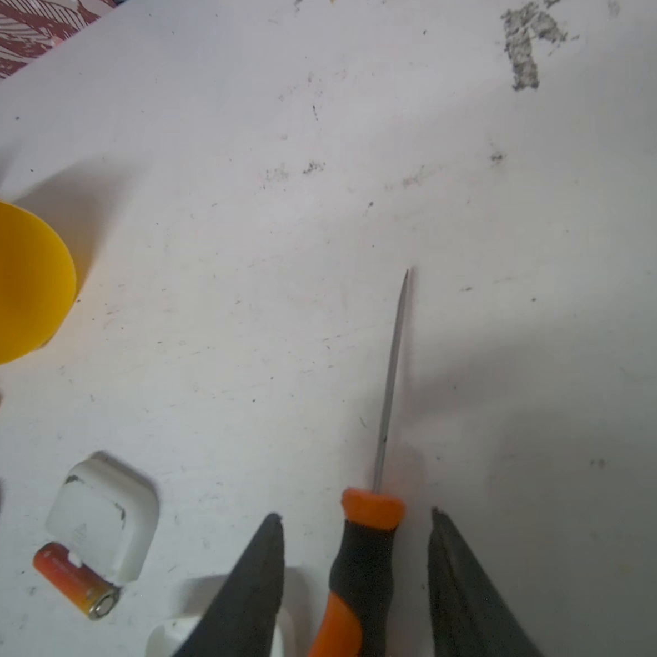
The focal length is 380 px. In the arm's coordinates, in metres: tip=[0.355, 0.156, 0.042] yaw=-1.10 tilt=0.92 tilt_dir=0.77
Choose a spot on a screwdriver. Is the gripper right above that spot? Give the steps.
Screwdriver: pixel (364, 561)
Spot straight below the gripper: (369, 526)
Offset right in the image: about -0.002 m
Offset up in the image: about -0.008 m
Image right, in the arm's axes = (cos(yaw), sin(yaw)) = (cos(-1.10), sin(-1.10)) = (0.454, -0.891)
Image up, in the arm's axes = (-sin(yaw), cos(yaw)) = (0.891, 0.454)
Move = offset right * image right + offset up * image up = -0.002 * (0.454, -0.891) + (-0.008) * (0.891, 0.454) = (-0.008, -0.002) m
Goal = tip + move = (0.355, 0.156) + (-0.008, -0.002) = (0.347, 0.154) m
Length of the move = sqrt((-0.008)^2 + (-0.002)^2) = 0.008 m
Lined up (within 0.02 m)? 0.008 < 0.02, so yes
